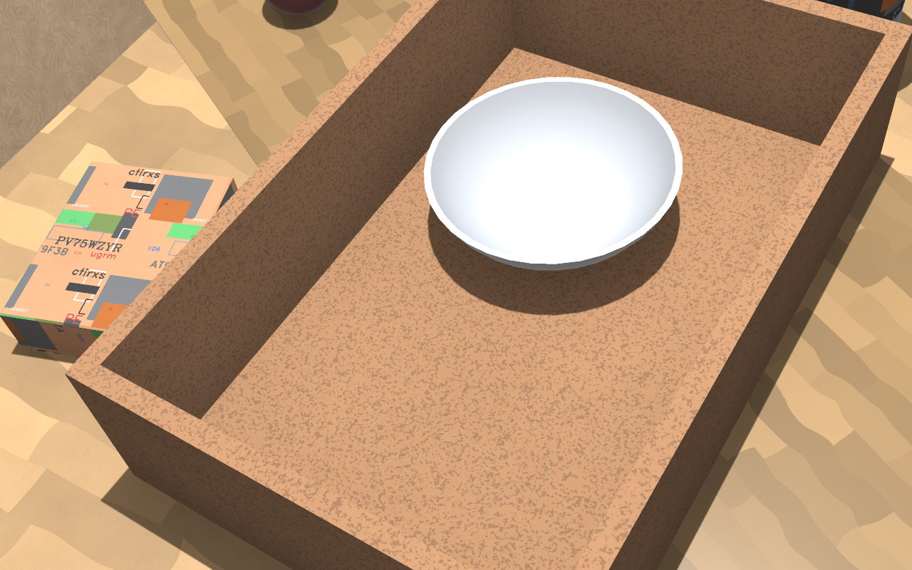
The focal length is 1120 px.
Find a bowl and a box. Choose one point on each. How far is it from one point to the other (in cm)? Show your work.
Bowl: at (553, 172), depth ≈ 52.4 cm
Box: at (107, 251), depth ≈ 49.7 cm
Difference across the image ≈ 20.4 cm
Depth difference = 52.4 - 49.7 = 2.7 cm
Distance = √(difference across the image² + depth difference²) = √(20.4² + 2.7²) = 20.6 cm
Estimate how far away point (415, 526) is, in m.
0.424
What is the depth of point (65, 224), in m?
0.510
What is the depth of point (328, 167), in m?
0.477
